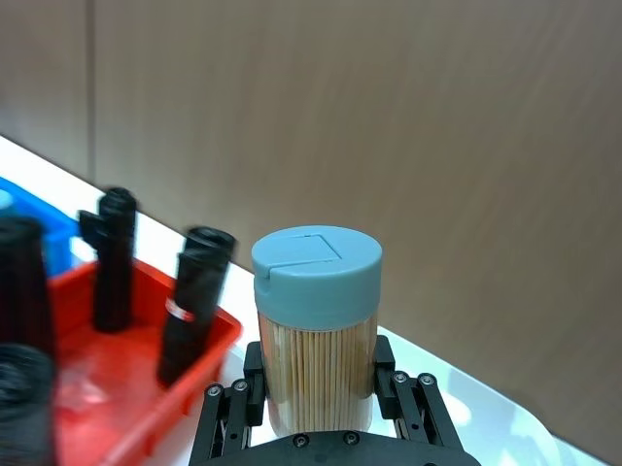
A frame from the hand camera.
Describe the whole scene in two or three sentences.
A black gripper holds a clear container of wooden toothpicks with a blue-grey lid above a white surface. To the left, a red bin and several dark, blurry objects can be seen, with part of a blue bin behind them. A plain brownish panel fills the background.
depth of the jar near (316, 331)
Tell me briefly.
From the viewpoint of this photo, the jar near (316, 331) is 11.9 cm away.
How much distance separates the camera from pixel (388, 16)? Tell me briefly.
Pixel (388, 16) is at a depth of 37.5 cm.
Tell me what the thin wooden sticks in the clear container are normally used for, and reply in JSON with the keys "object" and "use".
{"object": "toothpicks", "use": "cleaning between teeth or holding small pieces of food"}
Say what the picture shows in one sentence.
A black gripper is around a clear toothpick container, with red and blue bins and some dark objects off to the left.
